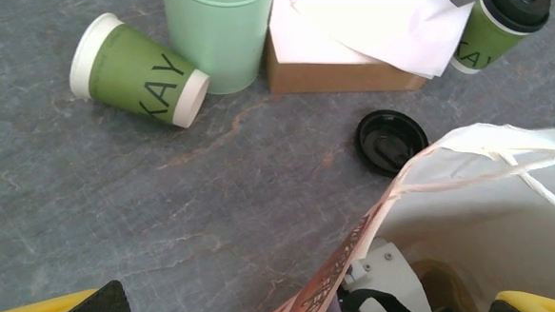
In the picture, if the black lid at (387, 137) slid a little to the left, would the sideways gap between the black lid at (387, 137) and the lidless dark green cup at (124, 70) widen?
no
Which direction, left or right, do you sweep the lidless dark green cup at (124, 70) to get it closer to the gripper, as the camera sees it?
right
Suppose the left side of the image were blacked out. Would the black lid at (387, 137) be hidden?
no
